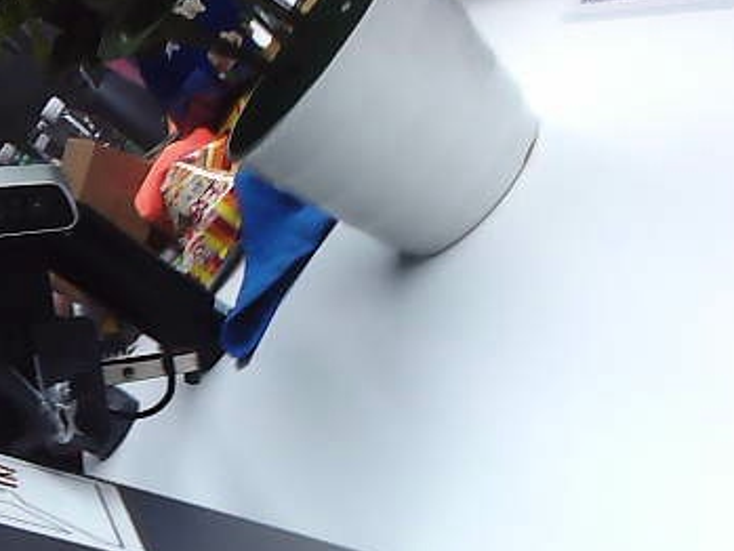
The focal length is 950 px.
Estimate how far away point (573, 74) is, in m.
0.53
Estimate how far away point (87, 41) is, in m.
0.43
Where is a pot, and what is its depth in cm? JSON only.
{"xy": [396, 93], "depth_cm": 45.9}
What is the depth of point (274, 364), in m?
0.67
